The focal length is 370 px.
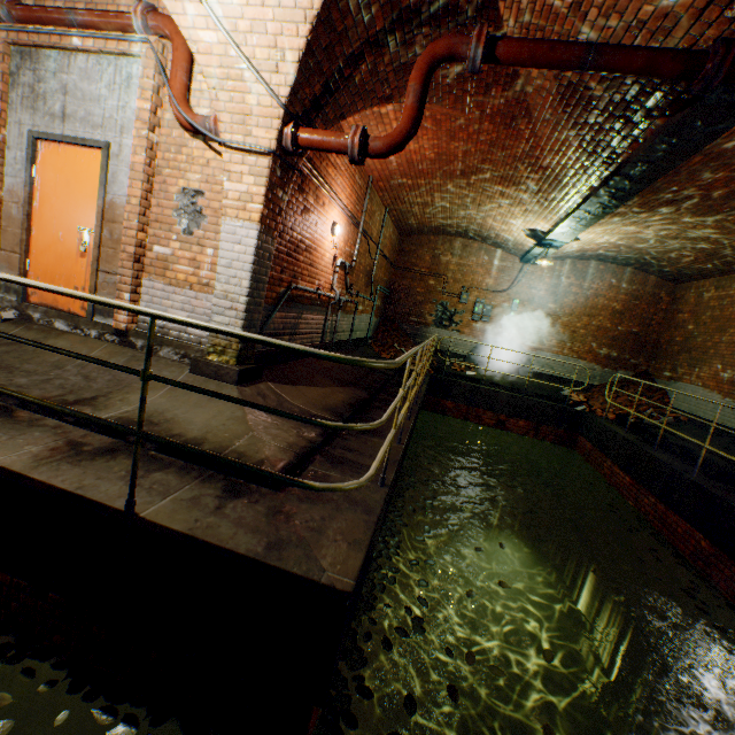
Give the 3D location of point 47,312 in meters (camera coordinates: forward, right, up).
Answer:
(4.98, -4.33, 0.74)

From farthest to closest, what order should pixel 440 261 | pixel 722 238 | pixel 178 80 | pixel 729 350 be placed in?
pixel 440 261 → pixel 729 350 → pixel 722 238 → pixel 178 80

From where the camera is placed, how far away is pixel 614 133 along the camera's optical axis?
4.86 m

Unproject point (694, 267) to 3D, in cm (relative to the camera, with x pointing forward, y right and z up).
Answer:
(1017, 904, 278)

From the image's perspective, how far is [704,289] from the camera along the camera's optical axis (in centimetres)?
1052

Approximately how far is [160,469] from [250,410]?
1.22 meters

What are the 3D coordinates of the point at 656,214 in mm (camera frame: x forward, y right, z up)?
(7461, 5864, 3113)

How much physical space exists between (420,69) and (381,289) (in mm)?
8788

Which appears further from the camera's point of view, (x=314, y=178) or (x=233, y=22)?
(x=314, y=178)

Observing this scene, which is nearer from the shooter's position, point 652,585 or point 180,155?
point 180,155

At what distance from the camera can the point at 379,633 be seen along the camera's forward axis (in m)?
7.24

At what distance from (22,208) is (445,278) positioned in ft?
37.6

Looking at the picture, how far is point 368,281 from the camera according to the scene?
10.6 m

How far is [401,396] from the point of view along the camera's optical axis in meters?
3.12

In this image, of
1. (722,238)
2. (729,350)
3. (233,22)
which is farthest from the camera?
(729,350)

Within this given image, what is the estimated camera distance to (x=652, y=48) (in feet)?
10.5

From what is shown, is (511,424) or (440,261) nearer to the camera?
(511,424)

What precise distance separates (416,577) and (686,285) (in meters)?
11.9

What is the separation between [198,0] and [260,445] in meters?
4.15

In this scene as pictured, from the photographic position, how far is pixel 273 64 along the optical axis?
354 cm

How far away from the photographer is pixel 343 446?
14.0 ft

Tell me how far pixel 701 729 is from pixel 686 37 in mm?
8171

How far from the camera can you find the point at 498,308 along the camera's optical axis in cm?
1325
